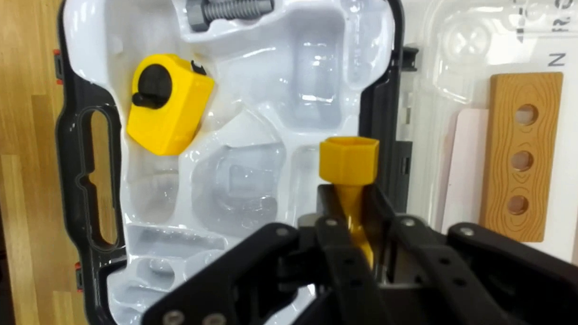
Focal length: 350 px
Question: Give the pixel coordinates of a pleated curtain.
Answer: not found

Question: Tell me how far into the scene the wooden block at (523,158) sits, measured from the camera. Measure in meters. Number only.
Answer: 0.225

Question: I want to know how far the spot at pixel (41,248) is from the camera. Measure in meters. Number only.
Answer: 0.447

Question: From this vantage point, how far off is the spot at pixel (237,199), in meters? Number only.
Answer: 0.235

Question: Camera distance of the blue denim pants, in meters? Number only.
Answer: not visible

